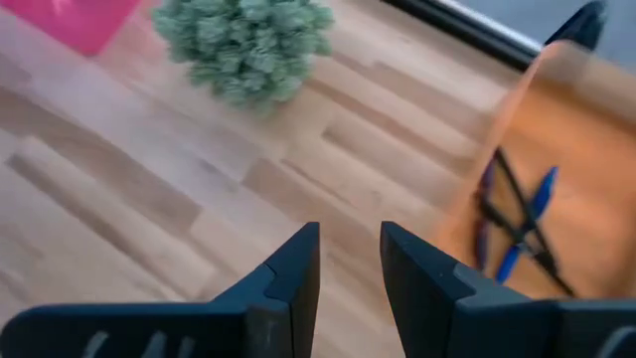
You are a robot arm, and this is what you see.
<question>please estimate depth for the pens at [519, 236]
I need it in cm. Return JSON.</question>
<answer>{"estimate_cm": 31.0}</answer>
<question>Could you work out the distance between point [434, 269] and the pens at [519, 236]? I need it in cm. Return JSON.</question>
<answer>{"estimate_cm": 29.1}</answer>
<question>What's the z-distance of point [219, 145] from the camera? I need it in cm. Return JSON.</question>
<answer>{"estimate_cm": 36.4}</answer>
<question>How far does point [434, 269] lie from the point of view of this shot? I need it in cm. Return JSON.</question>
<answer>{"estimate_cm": 7.1}</answer>
